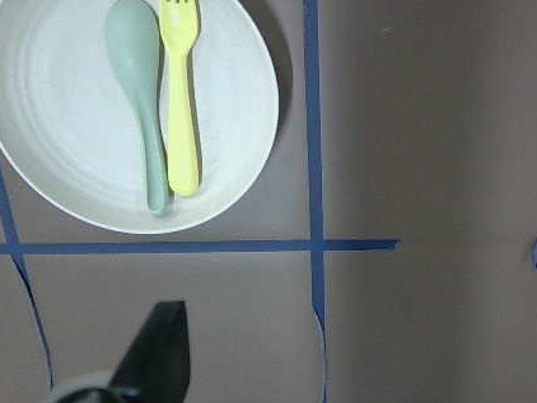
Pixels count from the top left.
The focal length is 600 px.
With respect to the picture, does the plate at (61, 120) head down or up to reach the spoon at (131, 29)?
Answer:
Up
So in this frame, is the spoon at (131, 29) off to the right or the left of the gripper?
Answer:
Left
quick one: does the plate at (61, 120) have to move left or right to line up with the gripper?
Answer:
Right
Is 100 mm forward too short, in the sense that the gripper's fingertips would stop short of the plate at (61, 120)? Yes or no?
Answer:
Yes
